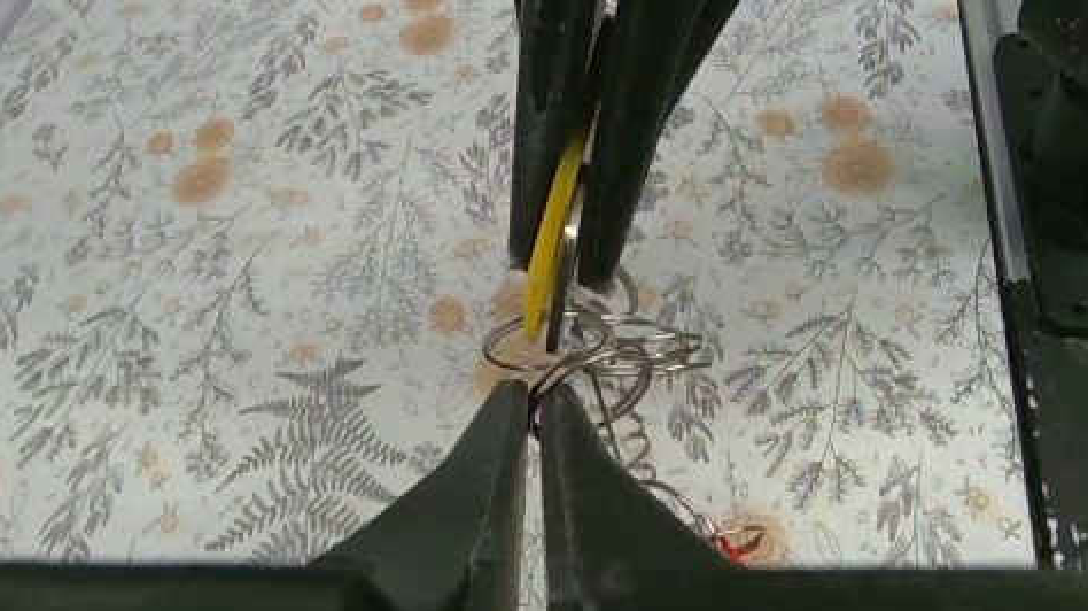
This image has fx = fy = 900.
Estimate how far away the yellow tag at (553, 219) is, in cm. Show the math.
Real size ≈ 2.8 cm
Opposite edges: (529, 338), (570, 140)
Size in the image = √((570 - 529)² + (338 - 140)²) = 202 px
Depth = focal length × real size / size in the image = 900 × 2.8 / 202 = 12.5 cm
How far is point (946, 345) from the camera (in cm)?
42.7
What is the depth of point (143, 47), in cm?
66.8
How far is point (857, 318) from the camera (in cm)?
44.3
